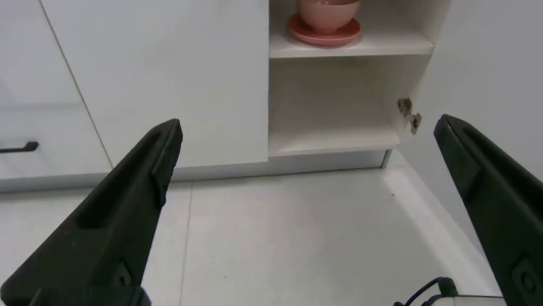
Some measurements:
distance from camera to pixel x=215, y=248: 81.1cm
pixel x=376, y=275 camera depth: 76.3cm
pixel x=172, y=54 depth: 66.0cm
range to pixel x=188, y=179: 94.4cm
less depth (pixel x=293, y=125 vs pixel x=297, y=52): pixel x=297, y=52
Euclidean pixel x=376, y=275–pixel x=293, y=125: 44.2cm
